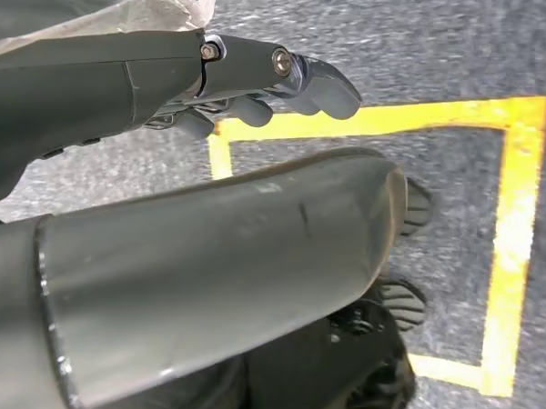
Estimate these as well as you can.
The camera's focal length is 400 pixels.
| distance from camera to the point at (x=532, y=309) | 58 cm |
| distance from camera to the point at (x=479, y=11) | 51 cm |
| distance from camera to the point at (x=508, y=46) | 50 cm |
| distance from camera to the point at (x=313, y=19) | 59 cm |
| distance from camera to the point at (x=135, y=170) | 85 cm |
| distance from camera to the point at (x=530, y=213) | 55 cm |
